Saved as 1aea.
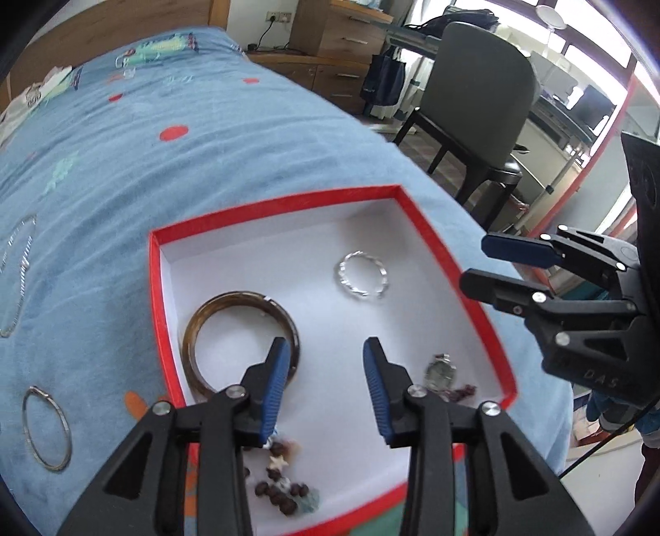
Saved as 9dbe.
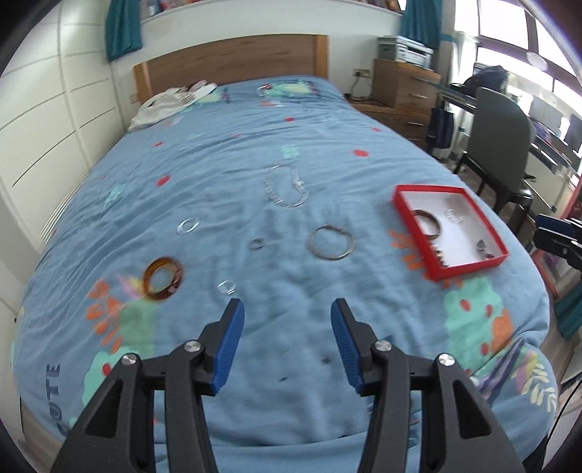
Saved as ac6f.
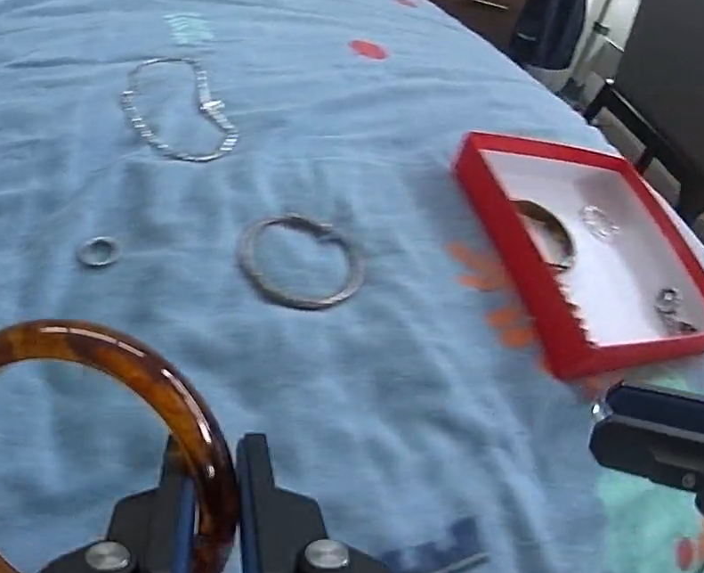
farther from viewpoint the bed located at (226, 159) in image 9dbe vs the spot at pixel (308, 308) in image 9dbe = the bed located at (226, 159) in image 9dbe
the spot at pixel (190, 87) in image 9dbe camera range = 44.7 inches
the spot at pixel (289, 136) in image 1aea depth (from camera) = 11.1 inches
